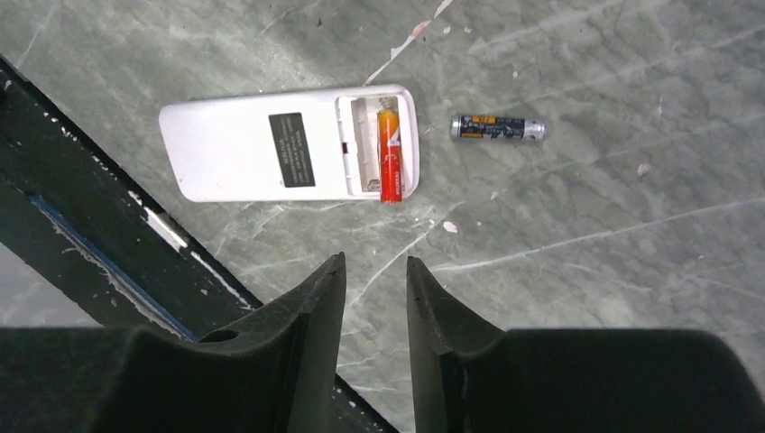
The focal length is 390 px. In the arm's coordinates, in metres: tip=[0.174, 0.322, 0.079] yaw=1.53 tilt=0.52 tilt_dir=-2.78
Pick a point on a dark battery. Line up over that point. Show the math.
Dark battery: pixel (498, 127)
Where the gripper would land: (407, 201)
Gap right in the picture ≈ 0.042 m
Gap up in the picture ≈ 0.043 m
Picture right, in the arm's axes = (cos(yaw), sin(yaw)) = (cos(1.53), sin(1.53)) = (0.041, 0.999)
Picture up, in the arm's axes = (-sin(yaw), cos(yaw)) = (-0.999, 0.041)
Move = gap right × picture right + gap up × picture up = 0.042 × (0.041, 0.999) + 0.043 × (-0.999, 0.041) = (-0.041, 0.044) m
Goal = tip + move = (0.174, 0.322) + (-0.041, 0.044) = (0.133, 0.366) m
Length of the move = √((-0.041)² + 0.044²) = 0.060 m
Lined up to begin with (within 0.02 m)? 0.060 ≥ 0.02, so no
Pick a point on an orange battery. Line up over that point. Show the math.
Orange battery: pixel (388, 158)
Where the gripper would land: (407, 201)
Gap right in the picture ≈ -0.005 m
Gap up in the picture ≈ 0.029 m
Picture right, in the arm's axes = (cos(yaw), sin(yaw)) = (cos(1.53), sin(1.53)) = (0.041, 0.999)
Picture up, in the arm's axes = (-sin(yaw), cos(yaw)) = (-0.999, 0.041)
Move = gap right × picture right + gap up × picture up = -0.005 × (0.041, 0.999) + 0.029 × (-0.999, 0.041) = (-0.029, -0.004) m
Goal = tip + move = (0.174, 0.322) + (-0.029, -0.004) = (0.145, 0.318) m
Length of the move = √((-0.029)² + (-0.004)²) = 0.029 m
Lined up to begin with (within 0.02 m)? 0.029 ≥ 0.02, so no
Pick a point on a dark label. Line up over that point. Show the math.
Dark label: pixel (291, 150)
Where the gripper would land: (407, 201)
Gap right in the picture ≈ -0.054 m
Gap up in the picture ≈ 0.030 m
Picture right, in the arm's axes = (cos(yaw), sin(yaw)) = (cos(1.53), sin(1.53)) = (0.041, 0.999)
Picture up, in the arm's axes = (-sin(yaw), cos(yaw)) = (-0.999, 0.041)
Move = gap right × picture right + gap up × picture up = -0.054 × (0.041, 0.999) + 0.030 × (-0.999, 0.041) = (-0.032, -0.053) m
Goal = tip + move = (0.174, 0.322) + (-0.032, -0.053) = (0.142, 0.269) m
Length of the move = √((-0.032)² + (-0.053)²) = 0.062 m
Lined up to begin with (within 0.02 m)? 0.062 ≥ 0.02, so no
